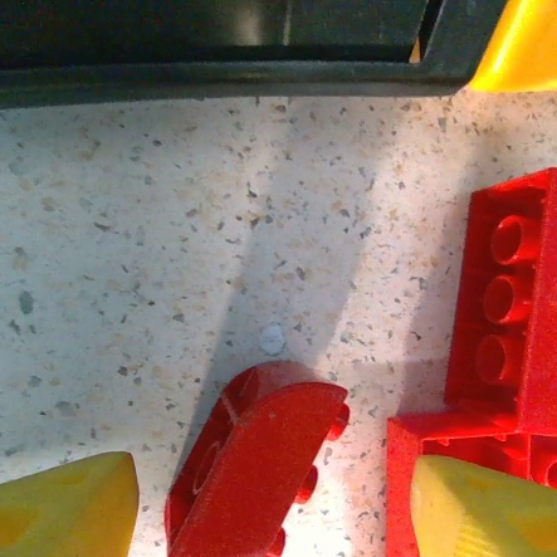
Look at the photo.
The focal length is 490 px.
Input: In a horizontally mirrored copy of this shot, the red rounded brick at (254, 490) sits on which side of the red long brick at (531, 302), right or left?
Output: Right.
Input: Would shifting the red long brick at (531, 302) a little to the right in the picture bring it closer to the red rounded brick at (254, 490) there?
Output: No.
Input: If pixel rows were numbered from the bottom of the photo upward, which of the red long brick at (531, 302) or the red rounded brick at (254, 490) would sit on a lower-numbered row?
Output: The red rounded brick.
